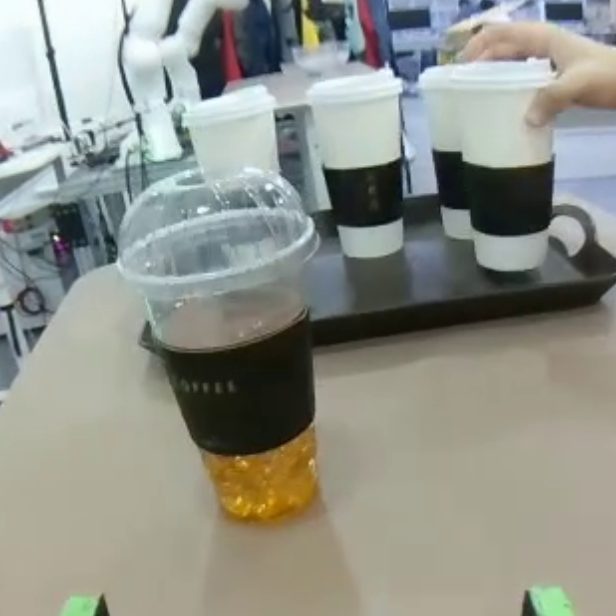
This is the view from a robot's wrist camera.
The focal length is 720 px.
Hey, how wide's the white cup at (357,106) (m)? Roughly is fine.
0.07 metres
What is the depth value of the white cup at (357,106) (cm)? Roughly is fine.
60 centimetres
